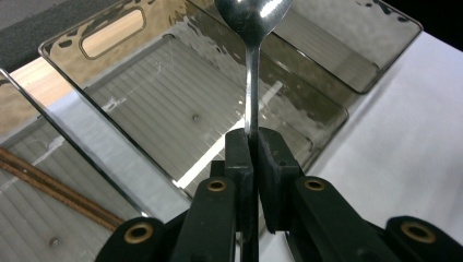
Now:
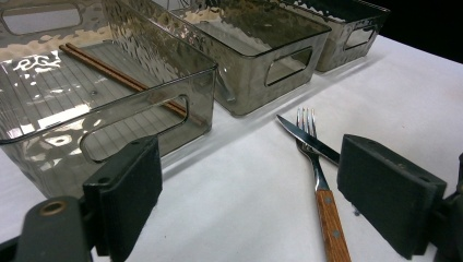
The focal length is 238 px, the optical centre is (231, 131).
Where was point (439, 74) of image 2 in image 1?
[462, 91]
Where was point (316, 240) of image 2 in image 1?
out of view
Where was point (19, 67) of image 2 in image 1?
out of view
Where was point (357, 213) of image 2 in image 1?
out of view
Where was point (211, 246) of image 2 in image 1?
out of view
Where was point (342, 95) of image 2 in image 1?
[351, 164]
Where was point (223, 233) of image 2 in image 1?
out of view
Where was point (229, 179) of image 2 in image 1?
out of view
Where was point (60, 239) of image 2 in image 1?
on the gripper
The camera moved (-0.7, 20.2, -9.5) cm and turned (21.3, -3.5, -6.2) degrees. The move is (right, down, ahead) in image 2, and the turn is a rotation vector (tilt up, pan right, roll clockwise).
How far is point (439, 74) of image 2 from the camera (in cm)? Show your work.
In image 1: (462, 91)
Lens distortion: small
Corrected for the turn = (462, 91) rotated by (-21.3, 3.5, 6.2) degrees = (497, 210)
Shift in y = 210 - 74 = 136 px
Pixels from centre = 210 - 131 = 79 px
Depth = (focal length * move down - pixels from centre * move ahead) / shift = (238 * 20.2 - 79 * (-9.5)) / 136 = (4807.6 - (-750.5)) / 136 = 5558.1 / 136 = 40.9 cm
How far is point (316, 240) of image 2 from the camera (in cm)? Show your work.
In image 1: out of view, so can't triangulate
Depth by eye ~ 17.9 cm
